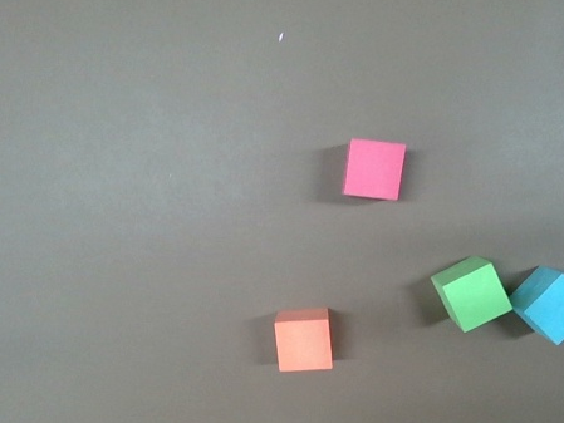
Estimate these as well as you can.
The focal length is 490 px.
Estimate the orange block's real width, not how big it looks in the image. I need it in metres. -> Approx. 0.064 m
